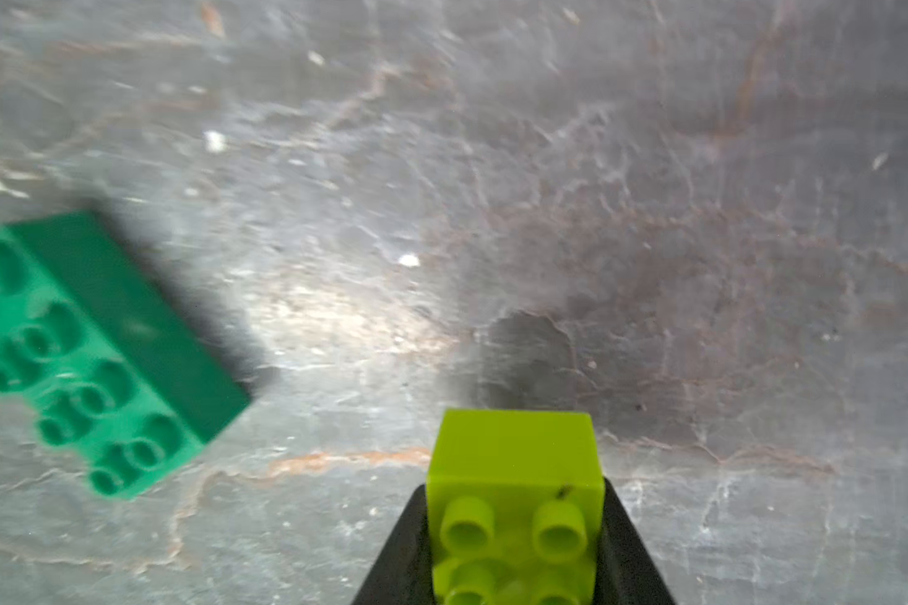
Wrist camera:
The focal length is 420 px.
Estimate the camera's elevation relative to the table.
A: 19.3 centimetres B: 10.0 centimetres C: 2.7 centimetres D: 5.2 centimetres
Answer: B
